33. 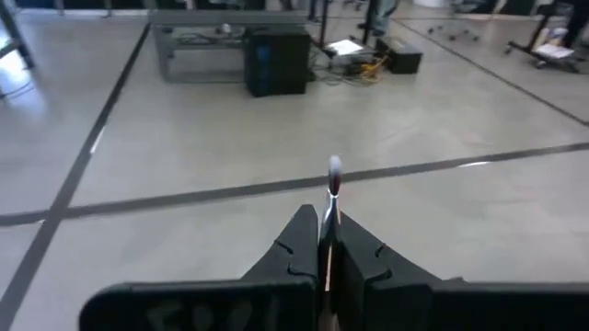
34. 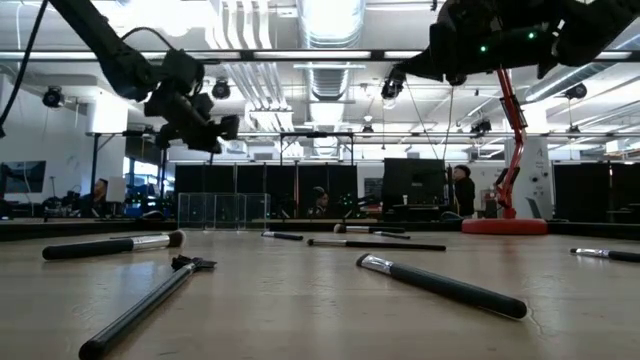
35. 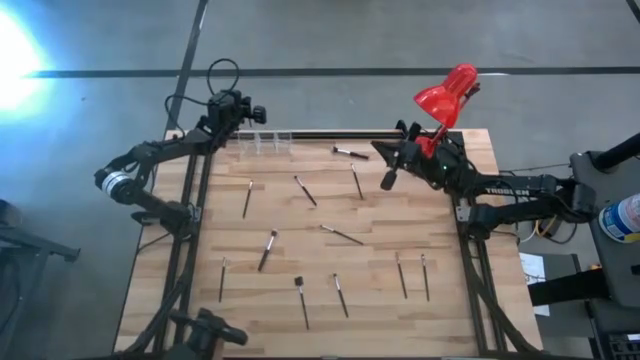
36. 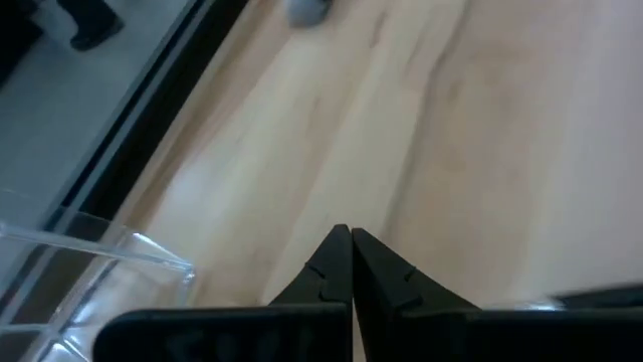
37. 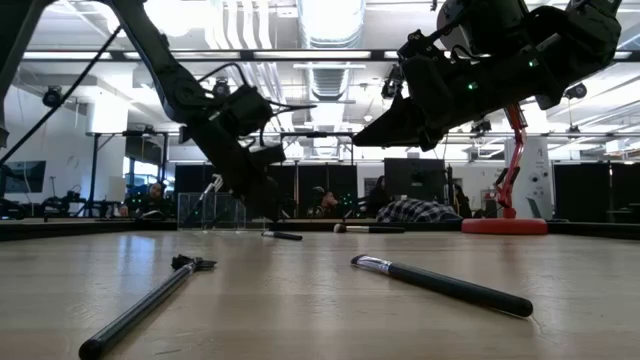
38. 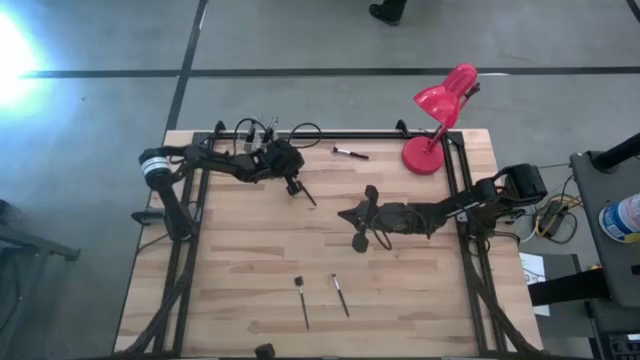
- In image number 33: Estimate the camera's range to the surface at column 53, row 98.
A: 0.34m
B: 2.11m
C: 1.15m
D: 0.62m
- B
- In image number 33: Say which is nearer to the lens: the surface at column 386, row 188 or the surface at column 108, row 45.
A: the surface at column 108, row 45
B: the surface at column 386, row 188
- B
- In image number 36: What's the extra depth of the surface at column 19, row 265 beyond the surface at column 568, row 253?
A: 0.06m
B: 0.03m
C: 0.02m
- B
